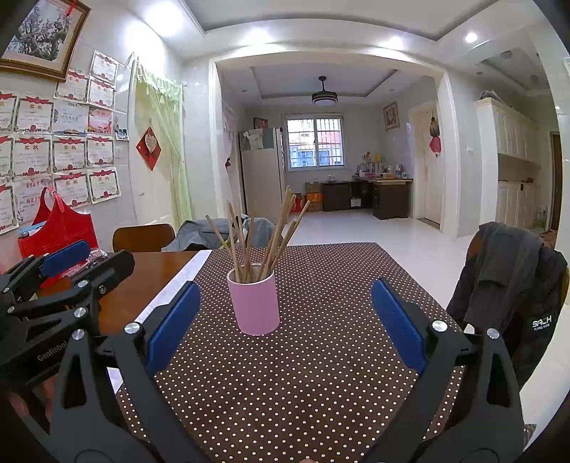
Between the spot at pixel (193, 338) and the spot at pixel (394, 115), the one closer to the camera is the spot at pixel (193, 338).
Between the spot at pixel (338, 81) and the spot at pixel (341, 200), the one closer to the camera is the spot at pixel (338, 81).
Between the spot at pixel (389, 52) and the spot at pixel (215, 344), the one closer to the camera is the spot at pixel (215, 344).
